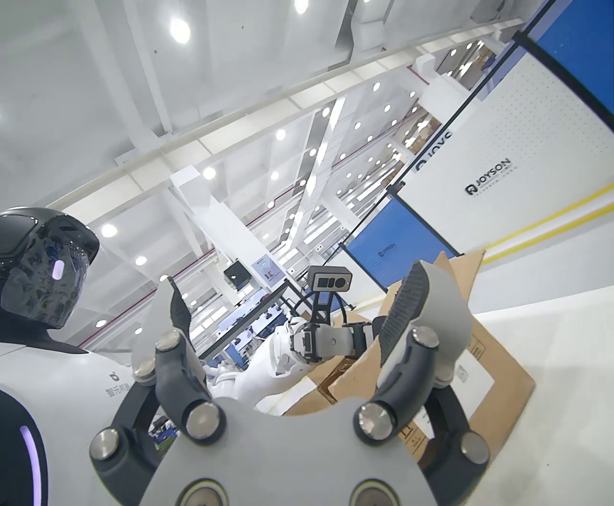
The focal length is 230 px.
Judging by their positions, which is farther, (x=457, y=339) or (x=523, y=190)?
(x=523, y=190)

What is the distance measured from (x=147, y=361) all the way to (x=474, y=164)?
8.094ft

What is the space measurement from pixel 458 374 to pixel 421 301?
351 millimetres

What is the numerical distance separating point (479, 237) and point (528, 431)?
249.2cm

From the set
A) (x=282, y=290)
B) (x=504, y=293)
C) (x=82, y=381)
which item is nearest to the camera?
(x=82, y=381)

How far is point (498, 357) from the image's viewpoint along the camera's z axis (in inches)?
13.78

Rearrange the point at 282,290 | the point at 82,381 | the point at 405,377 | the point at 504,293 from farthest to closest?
the point at 504,293, the point at 282,290, the point at 82,381, the point at 405,377

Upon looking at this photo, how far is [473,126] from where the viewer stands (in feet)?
5.61

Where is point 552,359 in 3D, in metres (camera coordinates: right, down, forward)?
(0.391, 0.160, 0.340)

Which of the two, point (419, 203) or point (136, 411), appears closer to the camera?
point (136, 411)

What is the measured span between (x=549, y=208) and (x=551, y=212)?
3.5cm

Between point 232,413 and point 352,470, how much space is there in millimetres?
33

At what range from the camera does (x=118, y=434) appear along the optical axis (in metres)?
0.06

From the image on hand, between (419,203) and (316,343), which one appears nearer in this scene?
(316,343)

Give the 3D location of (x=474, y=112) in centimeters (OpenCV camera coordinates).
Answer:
(127.8, -108.8, 164.3)

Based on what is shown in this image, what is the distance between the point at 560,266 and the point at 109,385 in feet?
6.96

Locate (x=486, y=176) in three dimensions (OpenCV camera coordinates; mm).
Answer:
(1531, -676, 1874)

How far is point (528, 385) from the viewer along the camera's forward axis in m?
0.34

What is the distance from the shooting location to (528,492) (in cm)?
23.4

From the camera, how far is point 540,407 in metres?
0.30

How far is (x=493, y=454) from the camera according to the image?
30.5 cm

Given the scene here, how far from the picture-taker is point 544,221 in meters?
1.75

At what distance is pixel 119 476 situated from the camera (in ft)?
0.19
